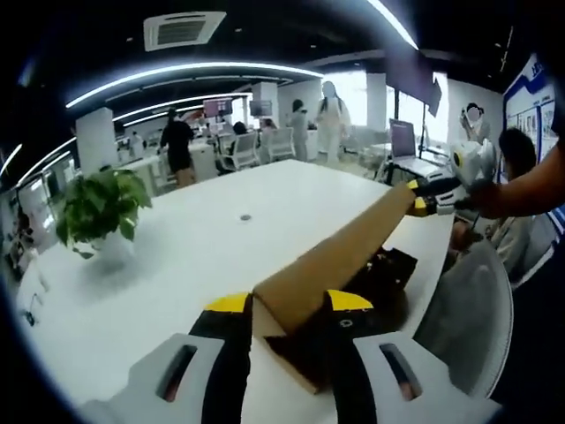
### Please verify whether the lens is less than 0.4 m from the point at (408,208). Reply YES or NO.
YES

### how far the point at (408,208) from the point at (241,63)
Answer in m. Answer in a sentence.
They're about 4.86 m apart.

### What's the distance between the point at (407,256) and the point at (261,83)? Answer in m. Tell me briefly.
Estimated: 6.91 m.

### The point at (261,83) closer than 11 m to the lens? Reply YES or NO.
YES

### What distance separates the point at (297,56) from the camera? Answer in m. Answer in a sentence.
Its depth is about 3.50 m.

